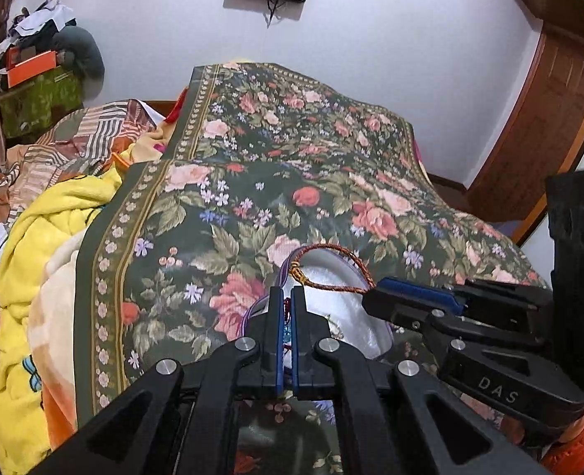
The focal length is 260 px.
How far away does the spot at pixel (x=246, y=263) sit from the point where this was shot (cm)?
Depth: 20.6 cm.
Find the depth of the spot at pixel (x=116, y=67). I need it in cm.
Looks like 95.3 cm.
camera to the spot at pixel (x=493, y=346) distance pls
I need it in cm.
Looks like 7.7 cm.
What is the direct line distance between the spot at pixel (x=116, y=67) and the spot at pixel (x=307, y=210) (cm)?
156.4 cm
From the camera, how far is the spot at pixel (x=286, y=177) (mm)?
It's about 276 mm away.
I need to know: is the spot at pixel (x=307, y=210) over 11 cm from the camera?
yes
